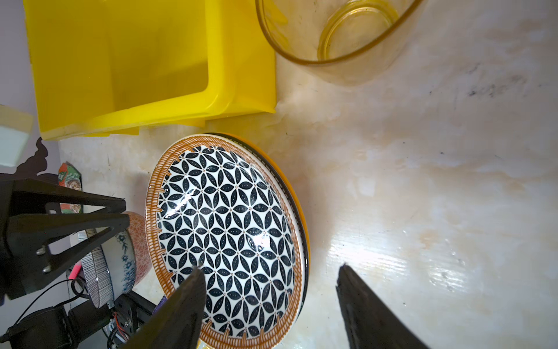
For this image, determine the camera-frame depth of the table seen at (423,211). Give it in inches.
The camera is 6.0 inches from the table seen at (423,211).

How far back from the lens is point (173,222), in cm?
That's 25.1 centimetres.

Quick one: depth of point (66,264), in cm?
18.3 centimetres or so.

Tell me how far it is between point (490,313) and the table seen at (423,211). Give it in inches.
Roughly 3.0 inches.

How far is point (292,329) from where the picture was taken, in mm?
221 millimetres, roughly.

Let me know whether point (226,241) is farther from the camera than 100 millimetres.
Yes

